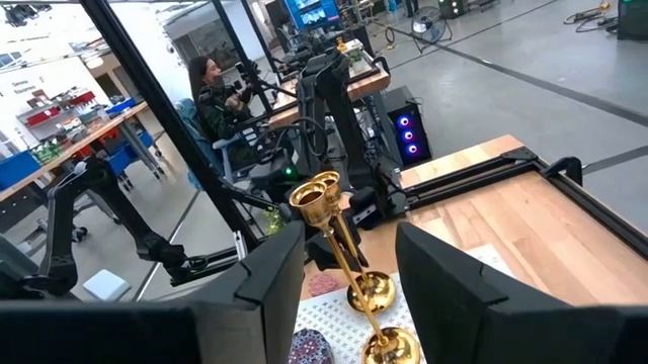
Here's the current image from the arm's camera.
| fingers-to-gold candle stick holder at pixel (x=390, y=348) vertical offset, gripper frame | down 26 centimetres |
| the gold candle stick holder at pixel (x=390, y=348) lateral position vs fingertips | right 7 centimetres |
| forward gripper travel left to the gold candle stick holder at pixel (x=390, y=348) | 19 centimetres |
